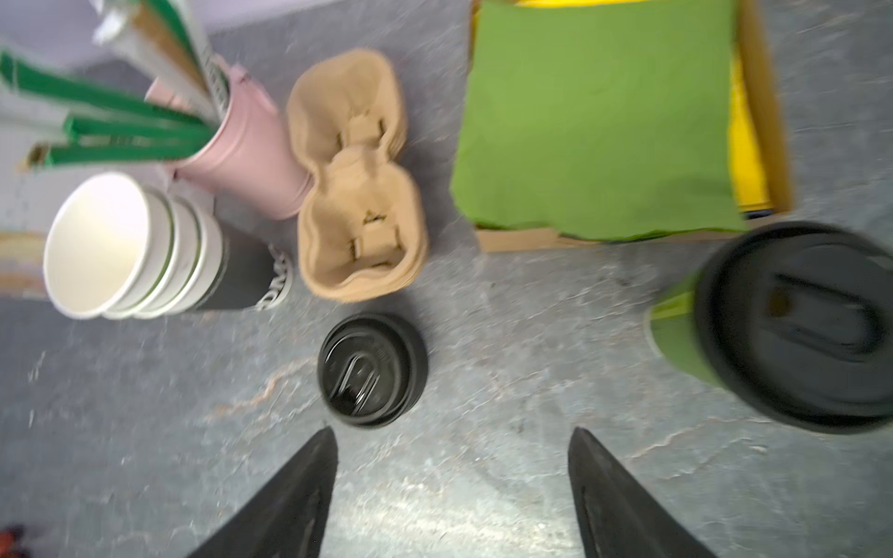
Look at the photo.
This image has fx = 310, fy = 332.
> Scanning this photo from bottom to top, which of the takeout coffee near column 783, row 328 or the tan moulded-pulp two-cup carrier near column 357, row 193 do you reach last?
The tan moulded-pulp two-cup carrier.
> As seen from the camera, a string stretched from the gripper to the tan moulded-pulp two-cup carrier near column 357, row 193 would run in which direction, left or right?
Left.
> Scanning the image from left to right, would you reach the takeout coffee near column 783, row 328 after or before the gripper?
After.
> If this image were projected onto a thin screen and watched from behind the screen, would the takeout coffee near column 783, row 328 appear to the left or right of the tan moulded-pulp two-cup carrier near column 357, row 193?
Left.
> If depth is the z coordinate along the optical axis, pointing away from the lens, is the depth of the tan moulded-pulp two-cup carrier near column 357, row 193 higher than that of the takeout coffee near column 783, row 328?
Yes.
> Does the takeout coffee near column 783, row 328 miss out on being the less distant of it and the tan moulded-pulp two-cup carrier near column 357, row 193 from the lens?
No.
